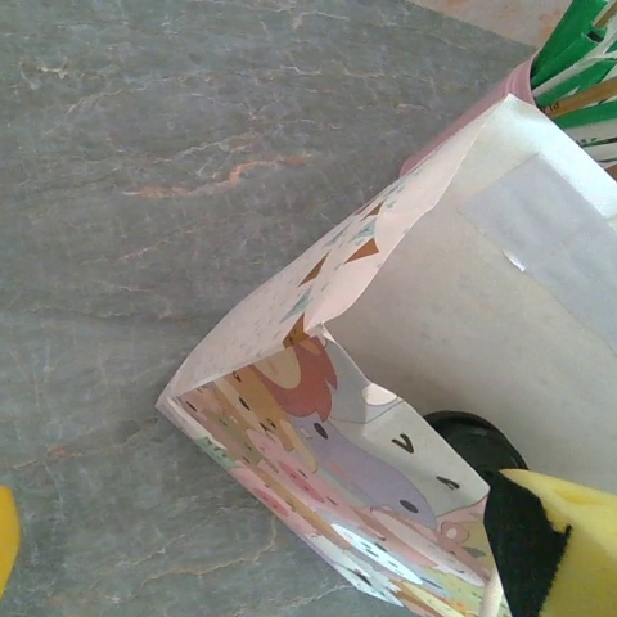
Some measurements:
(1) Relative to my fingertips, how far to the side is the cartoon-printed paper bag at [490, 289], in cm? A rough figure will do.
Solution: right 11 cm
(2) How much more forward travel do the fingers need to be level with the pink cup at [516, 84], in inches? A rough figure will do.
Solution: 13 in
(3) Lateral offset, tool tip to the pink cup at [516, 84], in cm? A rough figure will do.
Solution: right 20 cm
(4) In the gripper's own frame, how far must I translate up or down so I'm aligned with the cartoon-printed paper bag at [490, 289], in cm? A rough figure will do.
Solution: down 2 cm
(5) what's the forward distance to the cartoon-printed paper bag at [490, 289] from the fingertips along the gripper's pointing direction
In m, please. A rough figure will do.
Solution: 0.15 m
